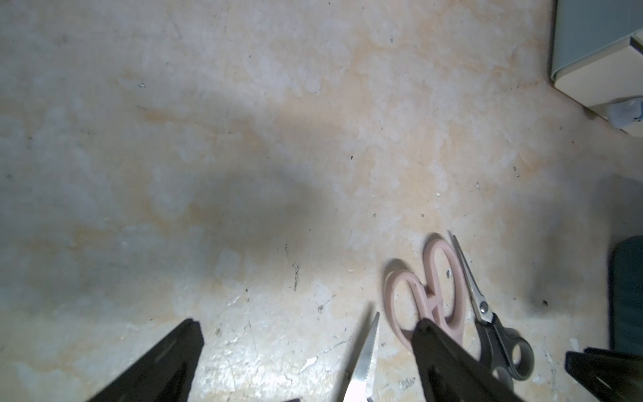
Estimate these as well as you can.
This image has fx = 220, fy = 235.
[INFO] remaining end effector advance to the black-handled scissors: 2.2 in.
[INFO] the black-handled scissors lateral side relative to the gripper: Right.
[INFO] the black-handled scissors above/below tool axis (wrist cam): Down: 3.8 in.
